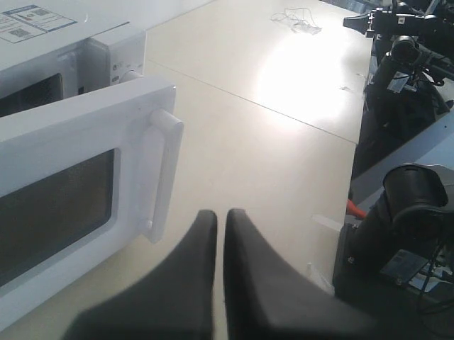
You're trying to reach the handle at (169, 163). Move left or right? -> left
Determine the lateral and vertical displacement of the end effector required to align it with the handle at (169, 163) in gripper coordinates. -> left by 6.4 cm, down by 7.2 cm
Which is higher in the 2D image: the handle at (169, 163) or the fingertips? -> the handle at (169, 163)
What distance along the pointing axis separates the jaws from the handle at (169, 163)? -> 25.4 cm
